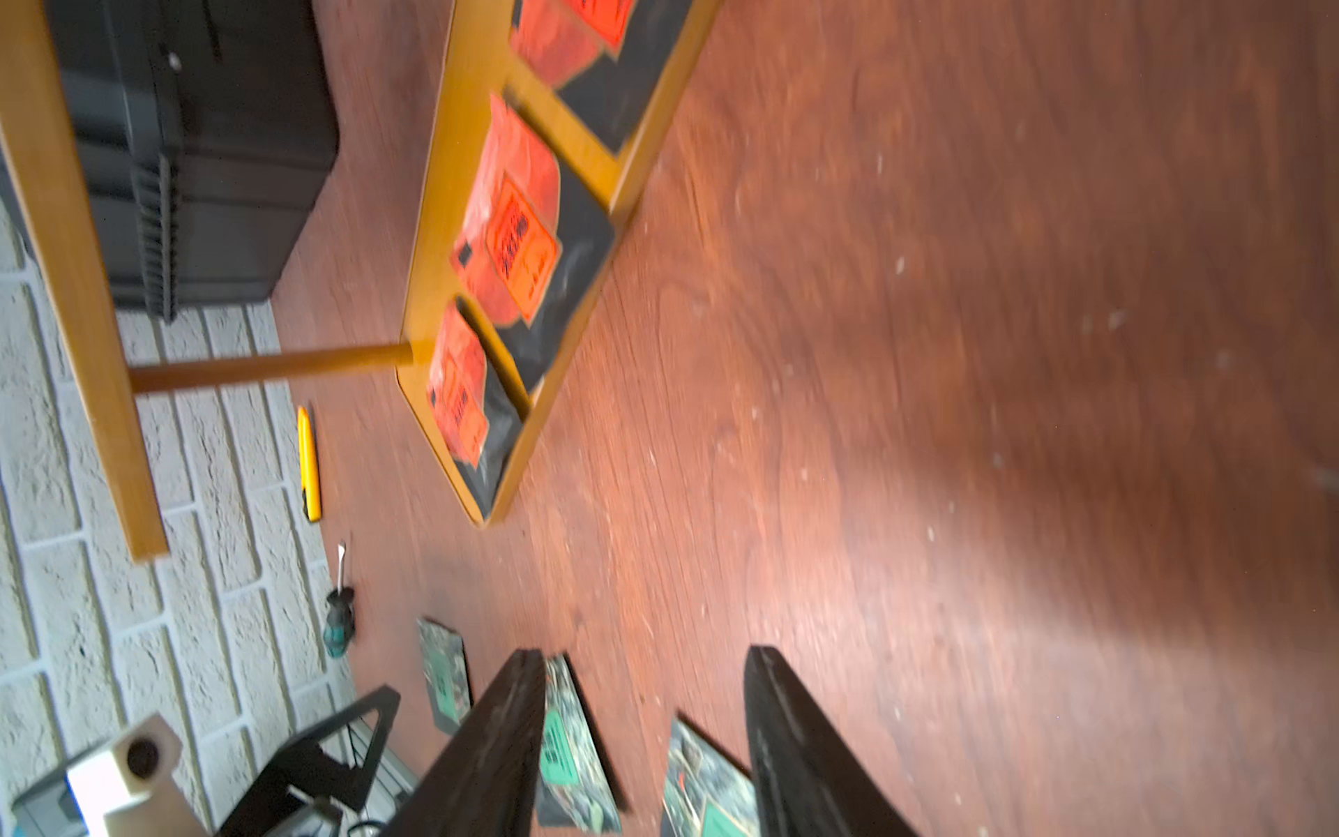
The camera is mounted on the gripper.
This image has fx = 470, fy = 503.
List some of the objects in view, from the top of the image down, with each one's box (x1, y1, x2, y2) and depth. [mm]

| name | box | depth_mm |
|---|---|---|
| black and red packet | [510, 0, 692, 154] | 150 |
| black plastic case | [46, 0, 338, 319] | 302 |
| black and red packet | [451, 94, 614, 394] | 188 |
| black and red packet | [428, 300, 522, 518] | 238 |
| yellow utility knife | [298, 407, 321, 522] | 570 |
| screwdriver | [322, 542, 355, 658] | 548 |
| green and black packet | [418, 619, 472, 735] | 366 |
| green and black packet | [535, 655, 621, 834] | 255 |
| green and black packet | [660, 718, 760, 837] | 189 |

